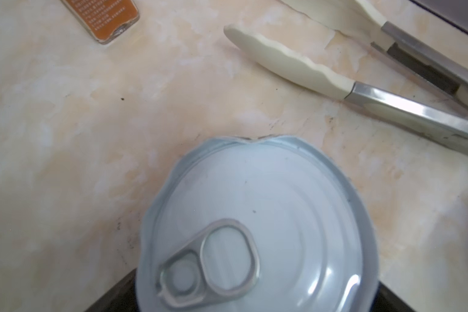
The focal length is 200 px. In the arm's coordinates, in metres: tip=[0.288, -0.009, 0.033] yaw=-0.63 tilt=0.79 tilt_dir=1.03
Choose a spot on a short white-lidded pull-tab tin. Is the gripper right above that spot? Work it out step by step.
Short white-lidded pull-tab tin: pixel (256, 226)
Going straight down, the gripper lands at: (244, 276)
Gap right in the image ≈ 0.007 m
Gap up in the image ≈ 0.019 m
Image right, in the arm's axes = (cos(yaw), sin(yaw)) = (cos(-0.63), sin(-0.63)) = (0.808, -0.589)
Image up, in the arm's axes = (-sin(yaw), cos(yaw)) = (0.589, 0.808)
Move = gap right · image right + gap up · image up = 0.007 · (0.808, -0.589) + 0.019 · (0.589, 0.808) = (0.017, 0.011) m
Target = tip + move = (0.288, -0.009) + (0.017, 0.011) = (0.305, 0.002) m
Distance to move = √(0.017² + 0.011²) = 0.02025 m
Lined up (within 0.02 m)? 0.02025 ≥ 0.02, so no
